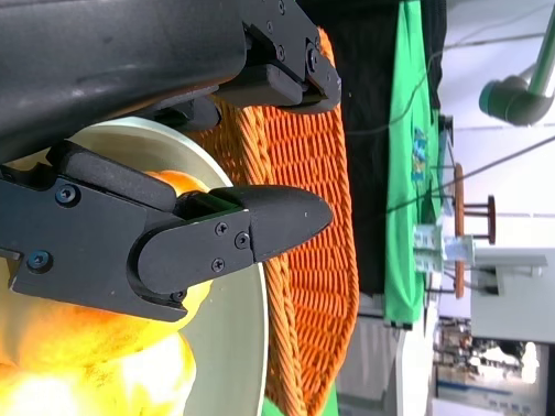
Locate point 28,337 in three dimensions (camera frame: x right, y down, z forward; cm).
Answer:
(-6.2, 3.2, 10.5)

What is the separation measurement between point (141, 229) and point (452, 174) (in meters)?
1.249

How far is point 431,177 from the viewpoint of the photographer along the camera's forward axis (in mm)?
1145

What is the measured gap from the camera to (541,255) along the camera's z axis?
1.348 meters

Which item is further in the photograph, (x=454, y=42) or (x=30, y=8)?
(x=454, y=42)

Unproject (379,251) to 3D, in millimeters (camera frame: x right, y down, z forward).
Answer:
(212, 91, 925)

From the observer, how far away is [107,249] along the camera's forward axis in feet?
0.302

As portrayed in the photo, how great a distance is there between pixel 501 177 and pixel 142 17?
1.953 metres

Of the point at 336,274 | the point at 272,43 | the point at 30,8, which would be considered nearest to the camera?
the point at 30,8

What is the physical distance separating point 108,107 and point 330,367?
0.350 m

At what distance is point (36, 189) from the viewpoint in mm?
80

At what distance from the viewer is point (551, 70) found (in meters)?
1.214

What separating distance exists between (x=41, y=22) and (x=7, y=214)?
0.036 meters

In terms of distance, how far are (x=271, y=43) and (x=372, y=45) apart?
75.2cm

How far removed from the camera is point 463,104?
1755mm

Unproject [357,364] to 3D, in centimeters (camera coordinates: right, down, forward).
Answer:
(56.0, 110.5, 312.3)

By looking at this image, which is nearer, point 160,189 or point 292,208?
point 160,189

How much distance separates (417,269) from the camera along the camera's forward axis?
0.979 m

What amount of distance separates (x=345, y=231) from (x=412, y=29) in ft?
1.918

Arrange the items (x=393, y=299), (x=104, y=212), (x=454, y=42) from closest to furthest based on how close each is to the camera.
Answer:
(x=104, y=212) → (x=393, y=299) → (x=454, y=42)

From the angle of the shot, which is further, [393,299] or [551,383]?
[551,383]

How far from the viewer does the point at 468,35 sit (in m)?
1.629

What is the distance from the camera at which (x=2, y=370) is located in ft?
0.371
